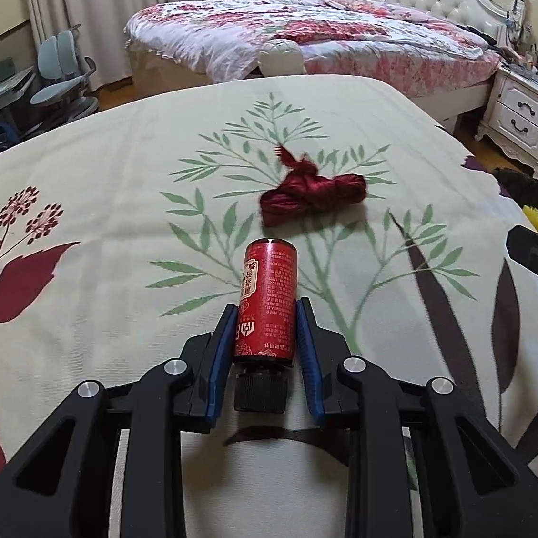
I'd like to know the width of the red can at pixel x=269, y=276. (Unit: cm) roughly 2.1 cm
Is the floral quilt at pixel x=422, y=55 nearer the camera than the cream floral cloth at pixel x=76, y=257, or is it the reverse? the cream floral cloth
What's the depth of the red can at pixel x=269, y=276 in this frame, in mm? roughly 113 mm
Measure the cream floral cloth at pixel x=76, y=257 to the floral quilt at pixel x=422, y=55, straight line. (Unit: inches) roughly 43.2 in
